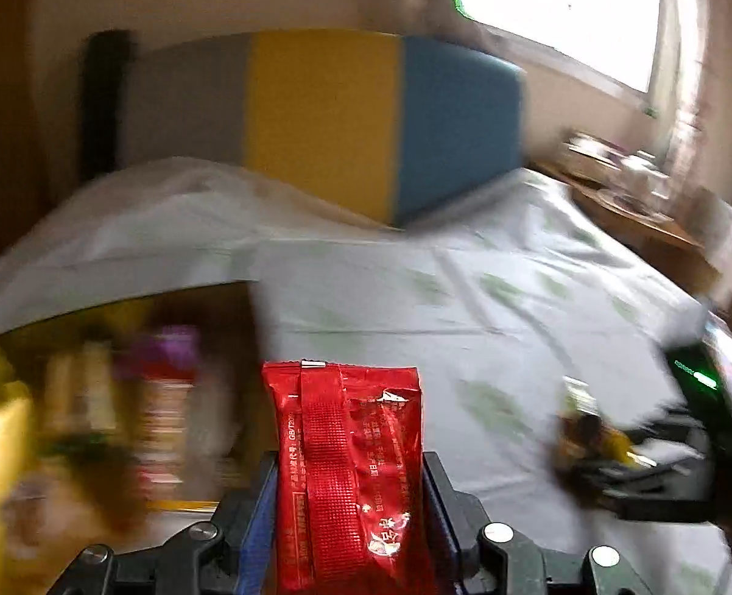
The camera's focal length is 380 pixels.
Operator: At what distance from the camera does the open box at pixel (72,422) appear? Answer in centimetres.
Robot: It's 18.9 cm away.
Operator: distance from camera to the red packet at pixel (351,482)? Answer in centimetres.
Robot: I'd say 9.6 cm.
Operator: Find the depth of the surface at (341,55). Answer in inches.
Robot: It's 32.0 in away.
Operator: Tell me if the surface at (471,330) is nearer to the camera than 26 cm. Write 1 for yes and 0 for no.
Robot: 0
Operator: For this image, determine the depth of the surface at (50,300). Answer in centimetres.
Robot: 33.7 cm or so.
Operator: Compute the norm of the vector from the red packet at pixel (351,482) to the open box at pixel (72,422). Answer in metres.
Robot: It comes to 0.221 m.
